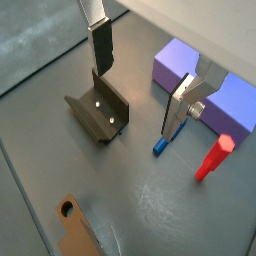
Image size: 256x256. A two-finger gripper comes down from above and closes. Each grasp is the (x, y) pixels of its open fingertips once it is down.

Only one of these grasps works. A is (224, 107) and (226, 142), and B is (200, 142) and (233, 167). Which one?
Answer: B

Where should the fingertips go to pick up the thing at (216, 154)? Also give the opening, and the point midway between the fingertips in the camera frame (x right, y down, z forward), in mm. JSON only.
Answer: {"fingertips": [[205, 143], [228, 169]], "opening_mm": 43, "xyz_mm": [144, 33, 246]}

